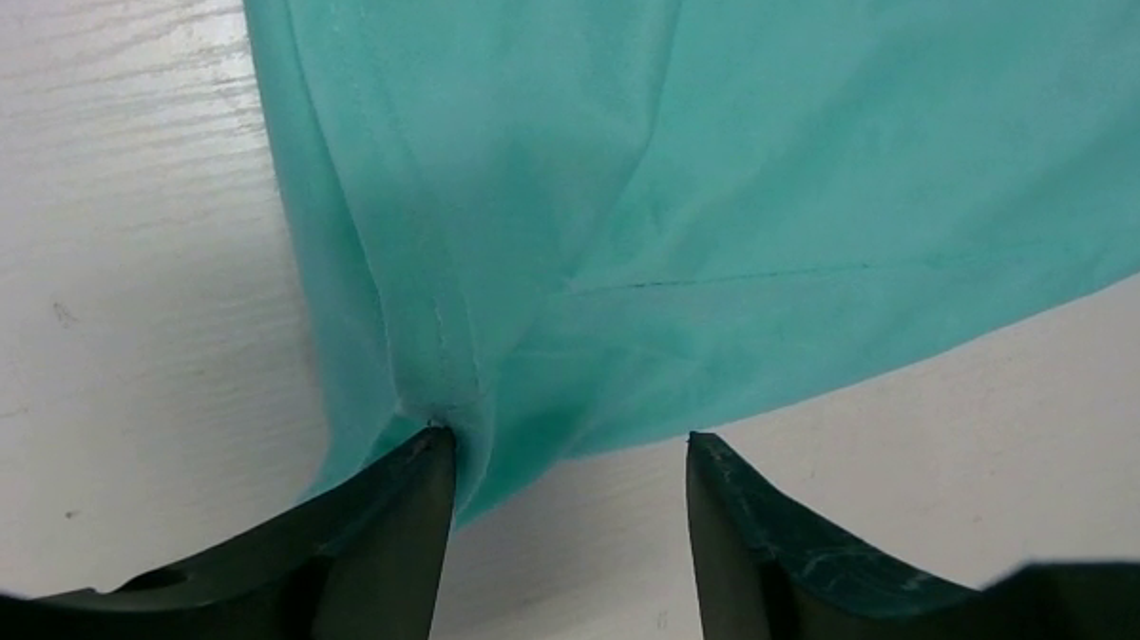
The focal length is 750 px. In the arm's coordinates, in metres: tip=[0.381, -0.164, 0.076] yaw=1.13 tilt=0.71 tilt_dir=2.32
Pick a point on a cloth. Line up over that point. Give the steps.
Cloth: at (639, 171)
Going straight down, the gripper lands at: (508, 376)
Offset right in the image ≈ 0.036 m
Offset up in the image ≈ 0.055 m
Image right, in the arm's axes = (cos(yaw), sin(yaw)) = (cos(1.13), sin(1.13)) = (0.427, 0.904)
Image up, in the arm's axes = (-sin(yaw), cos(yaw)) = (-0.904, 0.427)
Move = offset right × image right + offset up × image up = 0.036 × (0.427, 0.904) + 0.055 × (-0.904, 0.427) = (-0.034, 0.056) m
Target = tip + move = (0.381, -0.164) + (-0.034, 0.056) = (0.347, -0.108) m
Distance to move = √((-0.034)² + 0.056²) = 0.066 m
Lined up before the move (within 0.02 m)? 0.066 ≥ 0.02, so no
